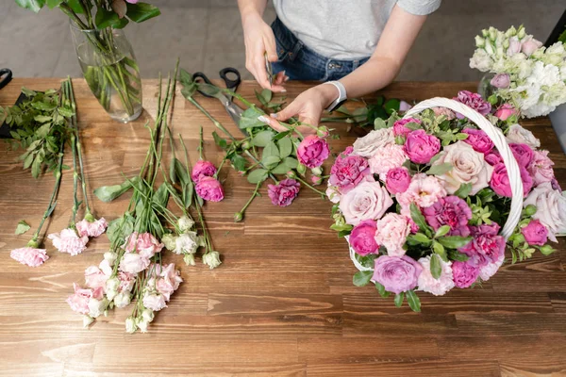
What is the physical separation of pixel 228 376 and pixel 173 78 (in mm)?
768

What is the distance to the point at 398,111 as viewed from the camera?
113 centimetres

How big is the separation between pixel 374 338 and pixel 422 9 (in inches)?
28.9

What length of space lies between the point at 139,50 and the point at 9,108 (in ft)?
4.93

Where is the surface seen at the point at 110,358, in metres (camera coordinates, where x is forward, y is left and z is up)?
(0.82, 0.32, -0.31)

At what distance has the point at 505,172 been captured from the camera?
67 cm

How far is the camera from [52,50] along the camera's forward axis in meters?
2.44

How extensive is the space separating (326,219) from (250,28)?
507mm

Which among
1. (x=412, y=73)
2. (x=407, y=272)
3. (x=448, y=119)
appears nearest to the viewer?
(x=407, y=272)

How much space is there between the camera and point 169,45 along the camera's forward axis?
8.11ft

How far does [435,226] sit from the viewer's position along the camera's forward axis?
0.65 m

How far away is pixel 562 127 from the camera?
1.13 metres

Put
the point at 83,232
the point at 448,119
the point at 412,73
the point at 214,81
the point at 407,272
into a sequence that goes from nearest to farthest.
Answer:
1. the point at 407,272
2. the point at 448,119
3. the point at 83,232
4. the point at 214,81
5. the point at 412,73

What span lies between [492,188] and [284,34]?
2.93ft

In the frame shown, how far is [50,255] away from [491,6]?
2.80 m

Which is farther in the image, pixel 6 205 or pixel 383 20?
pixel 383 20

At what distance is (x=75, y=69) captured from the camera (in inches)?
92.5

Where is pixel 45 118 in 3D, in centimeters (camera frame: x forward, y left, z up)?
(105, 56, 17)

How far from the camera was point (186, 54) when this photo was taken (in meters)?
2.45

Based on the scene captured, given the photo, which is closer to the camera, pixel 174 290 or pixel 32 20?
pixel 174 290

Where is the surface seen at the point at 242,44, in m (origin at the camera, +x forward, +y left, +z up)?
(2.50, 0.22, 0.81)

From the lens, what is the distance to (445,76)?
2.39m

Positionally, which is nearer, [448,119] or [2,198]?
[448,119]
